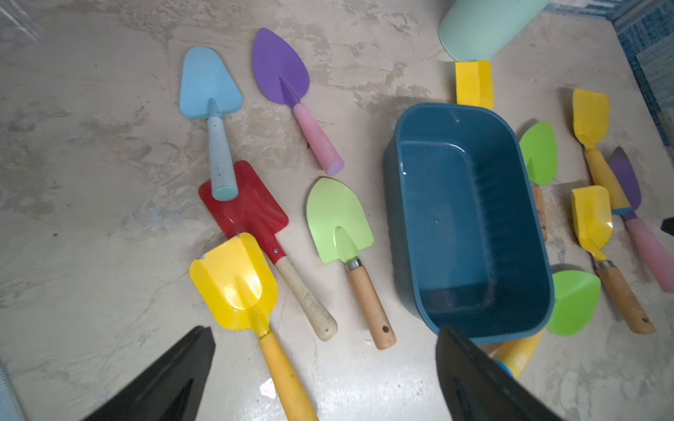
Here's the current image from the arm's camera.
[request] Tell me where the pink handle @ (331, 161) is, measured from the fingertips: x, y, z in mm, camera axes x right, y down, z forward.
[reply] (6, -97, 179)
